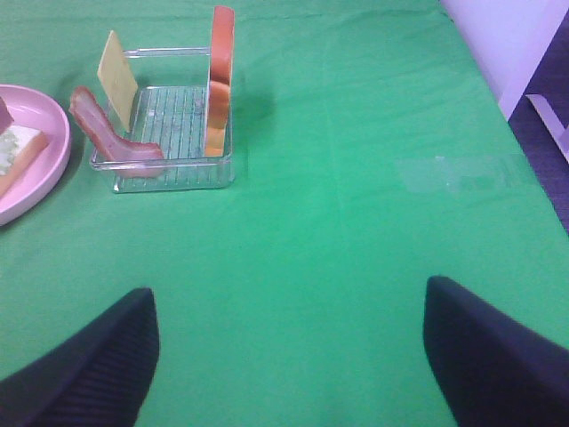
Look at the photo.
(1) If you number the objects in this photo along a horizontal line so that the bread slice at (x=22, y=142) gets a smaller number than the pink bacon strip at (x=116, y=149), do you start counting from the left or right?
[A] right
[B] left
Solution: B
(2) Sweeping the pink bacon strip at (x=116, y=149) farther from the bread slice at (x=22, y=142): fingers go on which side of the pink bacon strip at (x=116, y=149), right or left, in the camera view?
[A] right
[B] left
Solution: B
